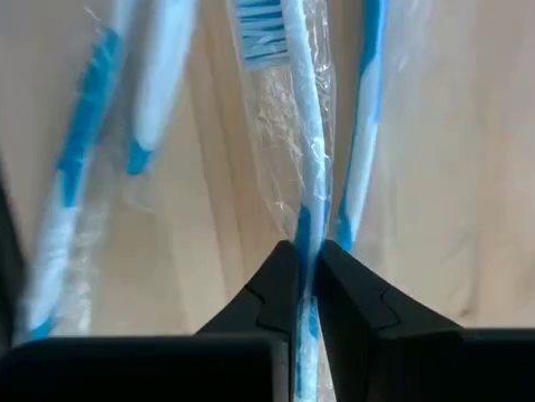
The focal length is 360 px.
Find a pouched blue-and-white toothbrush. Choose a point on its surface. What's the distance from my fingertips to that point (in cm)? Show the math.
Where the fingertips would meet: pixel (313, 258), depth ~ 10.9 cm
Pouched blue-and-white toothbrush: pixel (172, 24), depth ~ 12.4 cm
Ahead = object depth - fingertip depth = 12.4 - 10.9 = 1.5 cm
Right of the fingertips ~ -4.7 cm
Down from the fingertips ~ -7.8 cm
Total distance = sqrt(ahead**2 + right**2 + down**2) = sqrt(1.5**2 + (-4.7)**2 + (-7.8)**2) = 9.2 cm
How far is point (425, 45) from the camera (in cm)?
14.5
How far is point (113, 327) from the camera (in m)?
0.152
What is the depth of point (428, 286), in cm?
17.4
